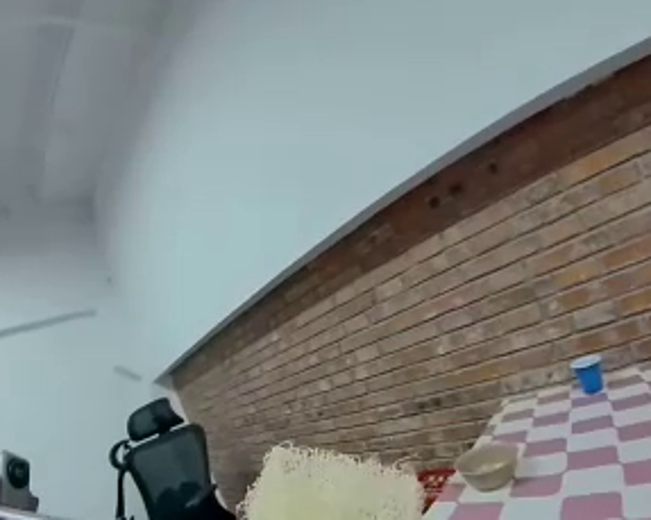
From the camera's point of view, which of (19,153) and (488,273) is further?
(19,153)

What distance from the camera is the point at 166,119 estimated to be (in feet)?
6.295

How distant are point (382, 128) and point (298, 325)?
878 millimetres

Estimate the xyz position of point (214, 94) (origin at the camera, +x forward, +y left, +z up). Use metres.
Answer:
(1.604, 0.503, 0.802)

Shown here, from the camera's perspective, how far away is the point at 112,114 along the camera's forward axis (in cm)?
236.4

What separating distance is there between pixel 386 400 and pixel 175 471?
124.8cm

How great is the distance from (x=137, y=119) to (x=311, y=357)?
1.976 meters

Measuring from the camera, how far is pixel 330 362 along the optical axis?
140.3 cm

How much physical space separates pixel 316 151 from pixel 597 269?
36.32 inches

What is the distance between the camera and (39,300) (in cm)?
228.8

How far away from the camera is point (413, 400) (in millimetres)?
1144

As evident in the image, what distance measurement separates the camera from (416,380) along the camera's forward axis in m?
1.137

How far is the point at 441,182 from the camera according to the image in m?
1.087

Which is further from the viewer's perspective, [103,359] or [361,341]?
[103,359]

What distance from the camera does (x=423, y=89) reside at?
963 mm

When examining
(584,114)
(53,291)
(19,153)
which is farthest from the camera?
(53,291)

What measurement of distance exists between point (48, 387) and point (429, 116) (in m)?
2.823

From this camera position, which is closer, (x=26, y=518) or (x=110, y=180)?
(x=26, y=518)

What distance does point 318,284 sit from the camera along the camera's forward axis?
142.9 centimetres

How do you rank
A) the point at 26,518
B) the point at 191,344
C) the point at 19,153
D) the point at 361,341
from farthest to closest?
the point at 19,153 → the point at 191,344 → the point at 361,341 → the point at 26,518

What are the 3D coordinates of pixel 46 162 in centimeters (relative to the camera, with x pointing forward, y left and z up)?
(238.0, 218.6, 92.8)

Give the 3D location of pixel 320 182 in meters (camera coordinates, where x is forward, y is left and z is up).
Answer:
(1.215, 0.014, 0.265)

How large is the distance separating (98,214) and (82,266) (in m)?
0.509
